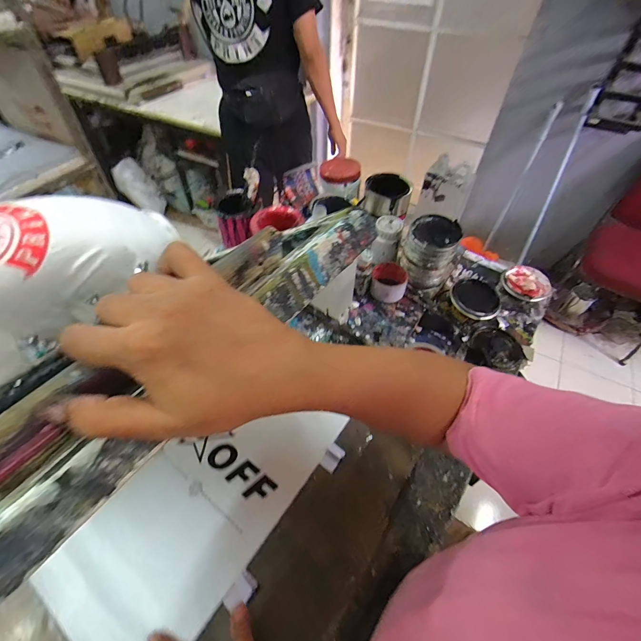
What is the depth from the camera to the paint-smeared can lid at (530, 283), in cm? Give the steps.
Edge pixels: (501, 276), (553, 290)
Real span across the view ≈ 12.4 cm
Span in the image = √((553 − 501)² + (290 − 276)²) = 54 px
Focal length ≈ 330 px
Depth = focal length × real span / span in the image = 330 × 12.4 / 54 = 75.8 cm
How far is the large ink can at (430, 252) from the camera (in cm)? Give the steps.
Edge pixels: (429, 214), (429, 290)
Real span across the view ≈ 16.7 cm
Span in the image = 290 − 214 = 76 px
Depth = focal length × real span / span in the image = 330 × 16.7 / 76 = 72.5 cm
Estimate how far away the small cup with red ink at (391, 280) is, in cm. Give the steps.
Edge pixels: (388, 262), (388, 304)
Real span across the view ≈ 9.0 cm
Span in the image = 304 − 262 = 42 px
Depth = focal length × real span / span in the image = 330 × 9.0 / 42 = 70.7 cm
